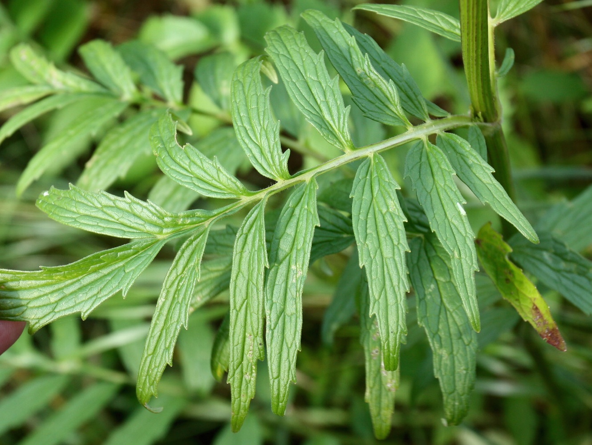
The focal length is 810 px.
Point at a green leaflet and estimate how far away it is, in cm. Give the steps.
Location: (288, 290)
Edges: (276, 412), (301, 185)
Size in the image = √((301 - 276)² + (412 - 185)²) = 228 px
Physical size ≈ 6.2 cm
Depth = focal length × physical size / size in the image = 810 × 6.2 / 228 = 22.0 cm
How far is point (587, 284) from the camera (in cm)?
24.8
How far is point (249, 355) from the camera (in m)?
0.217
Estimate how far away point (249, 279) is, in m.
0.219
